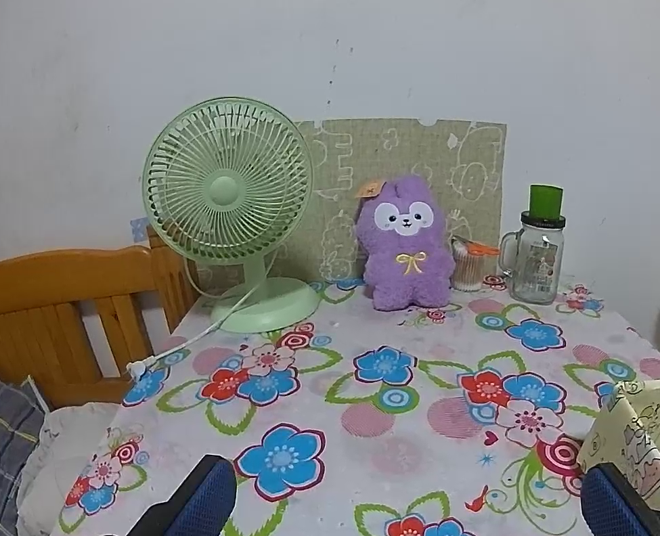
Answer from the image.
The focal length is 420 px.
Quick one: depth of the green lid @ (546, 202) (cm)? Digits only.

56.0

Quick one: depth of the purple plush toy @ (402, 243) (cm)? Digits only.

60.9

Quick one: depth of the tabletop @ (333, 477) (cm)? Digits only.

32.0

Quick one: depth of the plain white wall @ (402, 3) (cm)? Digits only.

59.4

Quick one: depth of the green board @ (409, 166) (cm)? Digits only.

68.9

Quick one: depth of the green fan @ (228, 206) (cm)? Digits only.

48.6

